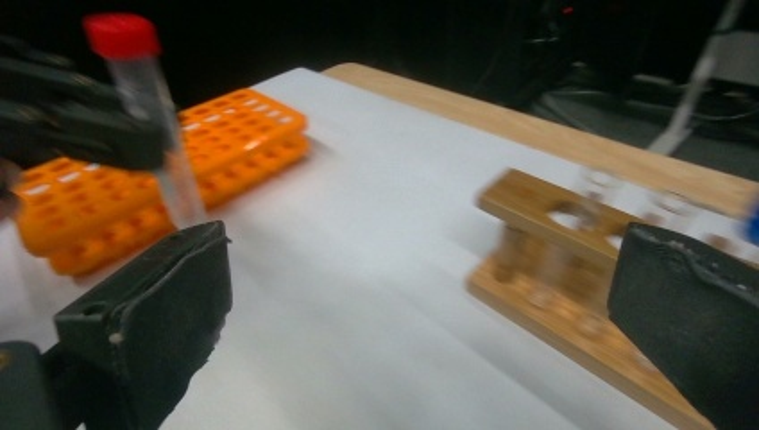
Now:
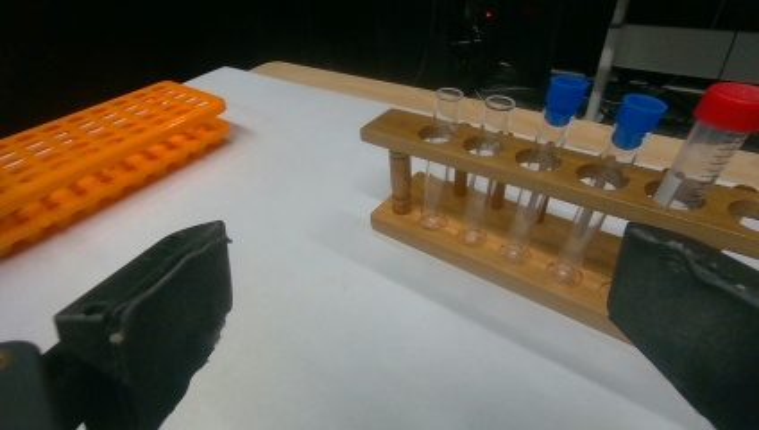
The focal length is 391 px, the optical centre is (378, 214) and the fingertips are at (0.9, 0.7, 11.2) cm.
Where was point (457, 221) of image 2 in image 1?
[576, 304]
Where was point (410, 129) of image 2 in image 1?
[536, 203]
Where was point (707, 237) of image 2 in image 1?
out of view
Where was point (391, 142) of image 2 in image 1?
[511, 216]
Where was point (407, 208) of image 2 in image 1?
[511, 277]
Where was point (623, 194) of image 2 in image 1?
out of view
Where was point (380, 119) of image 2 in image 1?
[500, 183]
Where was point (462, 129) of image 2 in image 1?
[605, 212]
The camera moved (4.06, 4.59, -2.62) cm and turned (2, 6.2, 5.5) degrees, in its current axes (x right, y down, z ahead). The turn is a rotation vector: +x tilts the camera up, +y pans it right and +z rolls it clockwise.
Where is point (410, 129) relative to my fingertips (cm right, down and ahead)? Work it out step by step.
In image 1: (536, 203)
Lens distortion: small
With the camera's turn undone = (536, 203) rotated by (-2, -6.2, -5.5) degrees = (488, 204)
Shift in x = 488 - 410 = 78 px
Pixels from centre = 488 - 378 = 110 px
Depth = (focal length * move right - pixels from centre * move ahead) / shift = (391 * 4.06 - 110 * (-2.62)) / 78 = (1587.46 - (-288.2)) / 78 = 1875.66 / 78 = 24.0 cm
Right of the camera = (x - centre x) * depth / focal length = (410 - 378) * 24.0 / 391 = 2.0 cm
Down from the camera = (y - centre y) * depth / focal length = (129 - 214) * 24.0 / 391 = -5.2 cm
From the fingertips = (right, down, depth) - fingertips = (2.0, -5.2, 24.0) - (0.9, 0.7, 11.2) = (1.1, -5.9, 12.8) cm
Between the fingers? no
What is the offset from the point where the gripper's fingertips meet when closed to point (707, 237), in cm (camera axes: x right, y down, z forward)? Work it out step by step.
In image 1: out of view, so can't triangulate
Depth ~ 15.7 cm
Right of the camera ~ 13.4 cm
Down from the camera ~ 0.9 cm
From the fingertips = (right, down, depth) - fingertips = (13.4, 0.9, 15.7) - (0.9, 0.7, 11.2) = (12.5, 0.2, 4.5) cm
Between the fingers? no
